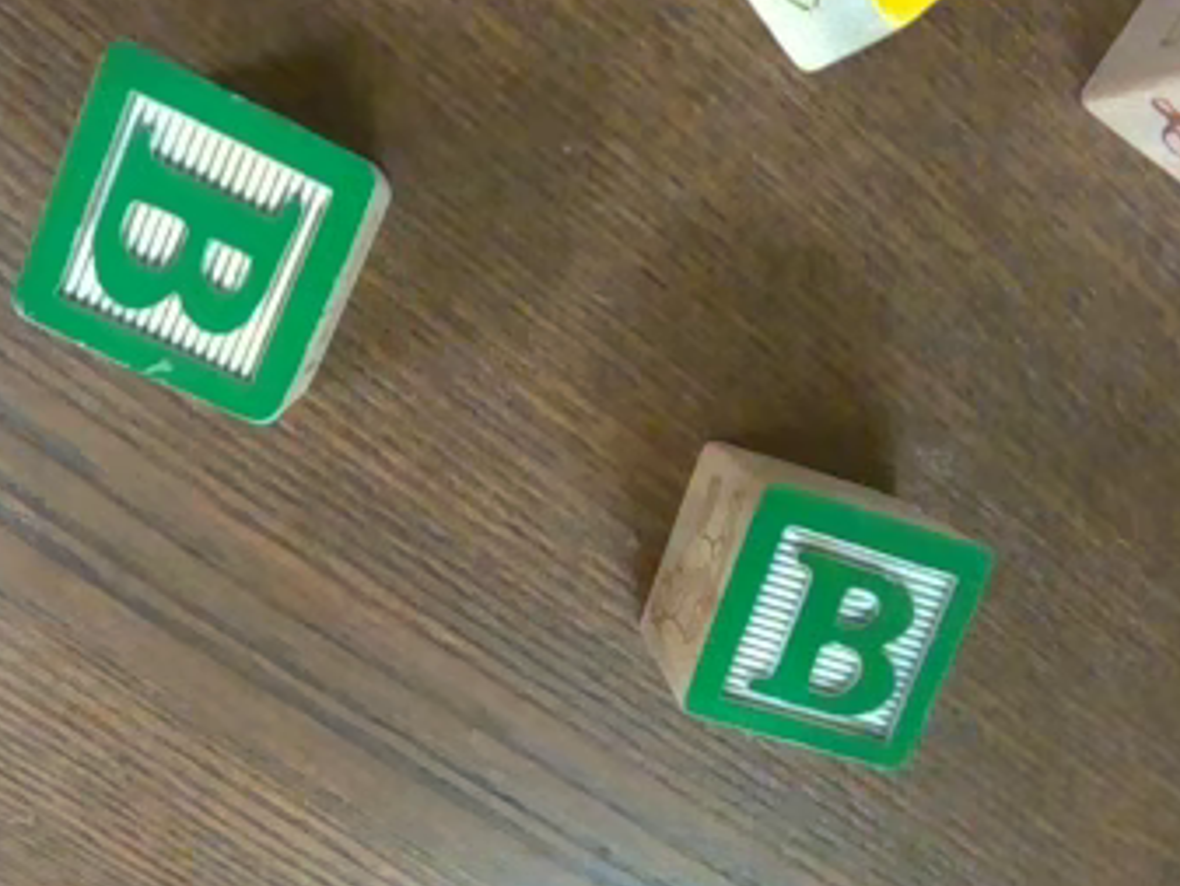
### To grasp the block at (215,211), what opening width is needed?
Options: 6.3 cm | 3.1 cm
3.1 cm

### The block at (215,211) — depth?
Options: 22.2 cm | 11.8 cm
11.8 cm

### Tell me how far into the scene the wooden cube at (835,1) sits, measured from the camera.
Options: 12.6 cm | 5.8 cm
12.6 cm

